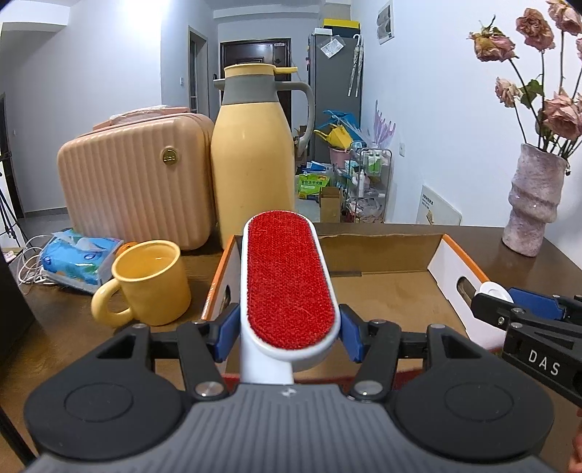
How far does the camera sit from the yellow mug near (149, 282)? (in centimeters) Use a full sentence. The distance between the lens and the yellow mug near (149, 282) is 27.9 cm.
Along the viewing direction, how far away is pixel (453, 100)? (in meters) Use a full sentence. The z-distance from the camera to pixel (453, 100) is 0.980 m.
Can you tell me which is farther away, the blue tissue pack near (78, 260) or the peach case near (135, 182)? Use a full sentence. Between the blue tissue pack near (78, 260) and the peach case near (135, 182), the one lying at greater depth is the peach case.
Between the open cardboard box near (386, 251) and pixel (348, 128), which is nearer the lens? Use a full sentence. Between pixel (348, 128) and the open cardboard box near (386, 251), the lens is nearest to the open cardboard box near (386, 251).
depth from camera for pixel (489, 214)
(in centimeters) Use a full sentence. The range from the camera to pixel (489, 214) is 84.3 cm.
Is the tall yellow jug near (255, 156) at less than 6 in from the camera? no
